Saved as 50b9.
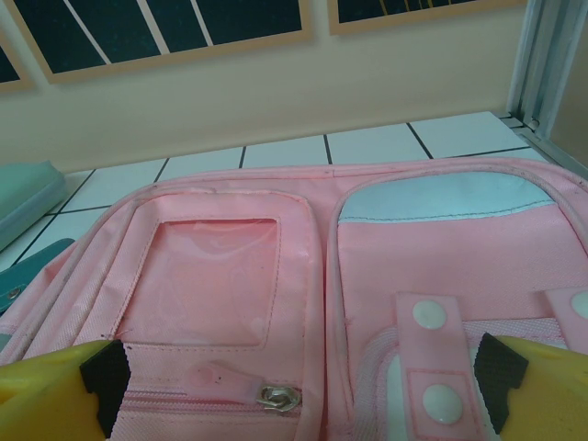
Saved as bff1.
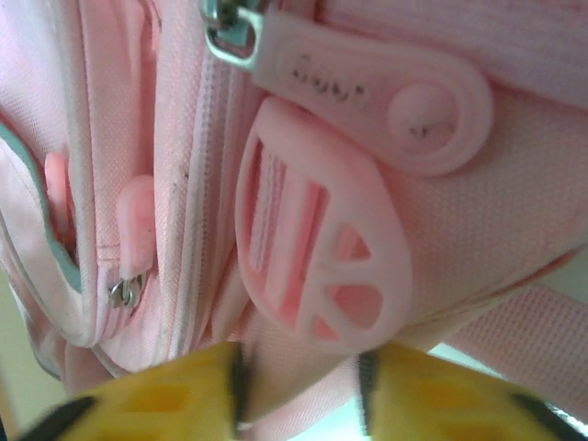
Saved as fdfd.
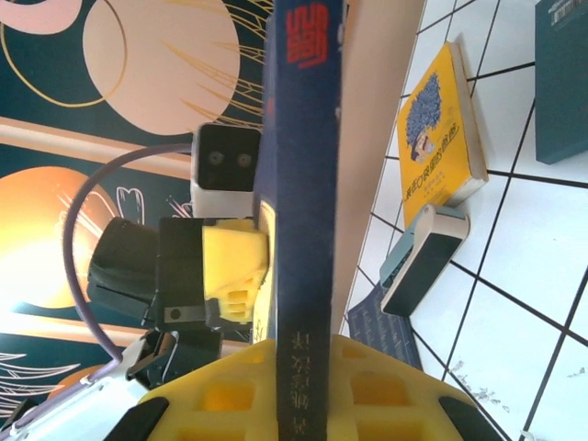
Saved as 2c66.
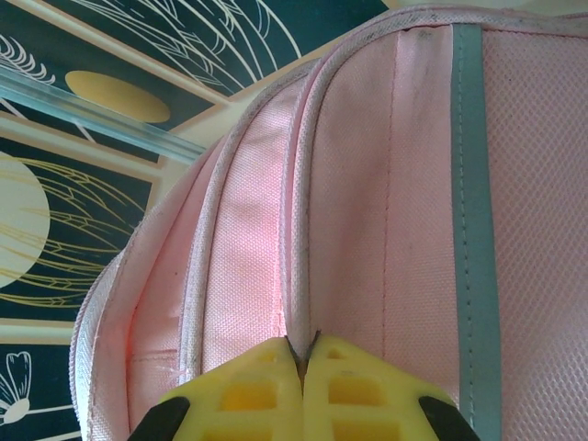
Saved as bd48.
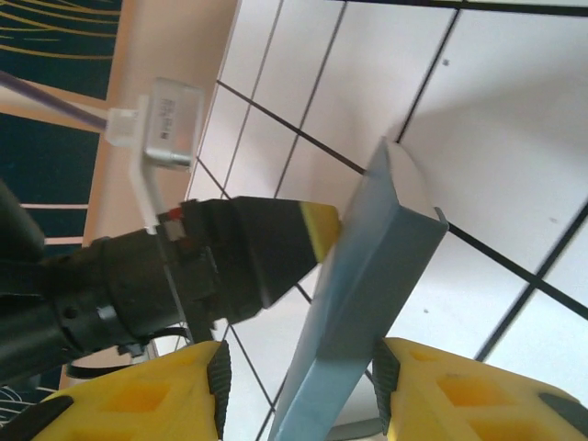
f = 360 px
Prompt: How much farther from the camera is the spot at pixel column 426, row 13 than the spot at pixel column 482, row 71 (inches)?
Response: roughly 1.1 in

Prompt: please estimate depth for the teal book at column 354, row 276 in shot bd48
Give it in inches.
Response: roughly 3.5 in

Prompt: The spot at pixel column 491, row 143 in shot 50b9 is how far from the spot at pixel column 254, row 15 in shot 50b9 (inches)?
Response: roughly 11.5 in

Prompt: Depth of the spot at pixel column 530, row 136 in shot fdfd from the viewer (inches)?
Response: roughly 12.3 in

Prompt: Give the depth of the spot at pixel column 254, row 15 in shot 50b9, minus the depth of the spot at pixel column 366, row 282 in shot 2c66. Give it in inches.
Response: 11.3 in

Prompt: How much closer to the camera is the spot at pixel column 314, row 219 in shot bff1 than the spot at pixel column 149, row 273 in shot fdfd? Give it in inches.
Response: 7.9 in

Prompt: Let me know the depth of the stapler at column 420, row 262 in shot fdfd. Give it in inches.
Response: roughly 15.5 in

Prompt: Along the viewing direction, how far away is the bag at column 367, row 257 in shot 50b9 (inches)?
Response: roughly 7.1 in

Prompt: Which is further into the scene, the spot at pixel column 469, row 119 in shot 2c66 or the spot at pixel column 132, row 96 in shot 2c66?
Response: the spot at pixel column 132, row 96 in shot 2c66

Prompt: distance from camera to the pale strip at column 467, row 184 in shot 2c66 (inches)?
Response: roughly 4.7 in

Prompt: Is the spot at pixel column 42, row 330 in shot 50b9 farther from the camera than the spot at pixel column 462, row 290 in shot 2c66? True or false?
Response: true

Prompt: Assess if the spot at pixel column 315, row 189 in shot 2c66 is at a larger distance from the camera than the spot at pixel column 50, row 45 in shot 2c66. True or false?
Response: false

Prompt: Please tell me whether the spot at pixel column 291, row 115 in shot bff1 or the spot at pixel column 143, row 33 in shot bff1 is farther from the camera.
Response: the spot at pixel column 143, row 33 in shot bff1

